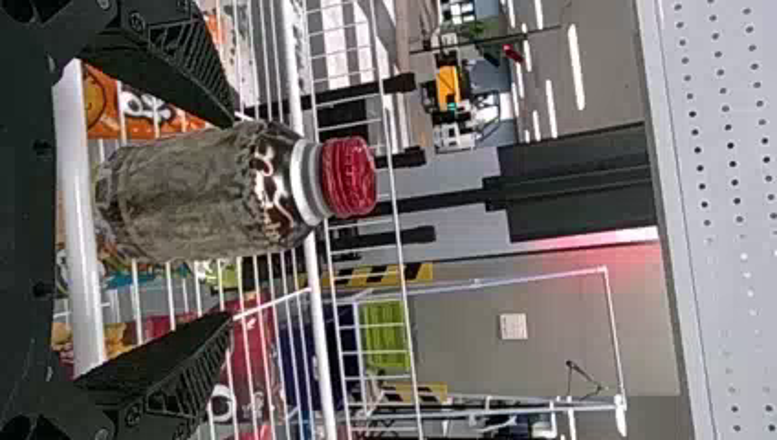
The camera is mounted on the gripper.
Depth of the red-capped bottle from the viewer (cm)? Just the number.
17.1
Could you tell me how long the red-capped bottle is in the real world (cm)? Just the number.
13.3
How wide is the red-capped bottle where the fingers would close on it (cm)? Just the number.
5.8
